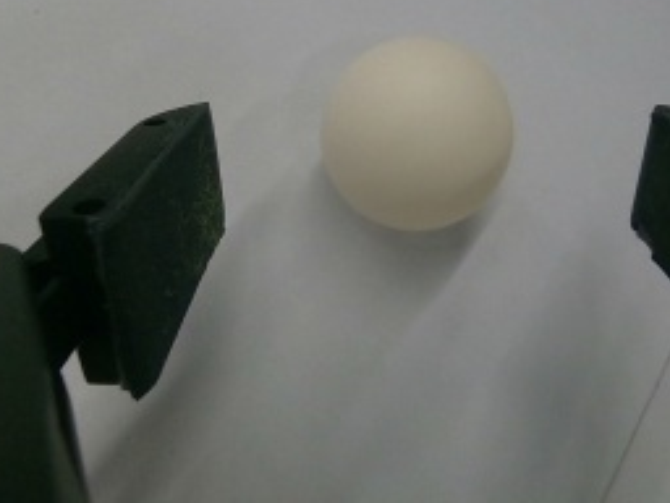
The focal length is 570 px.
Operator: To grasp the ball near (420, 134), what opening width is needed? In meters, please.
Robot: The width of the ball near (420, 134) is 0.037 meters.
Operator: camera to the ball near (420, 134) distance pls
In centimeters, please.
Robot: The estimated depth of the ball near (420, 134) from the camera is 10.3 centimeters.
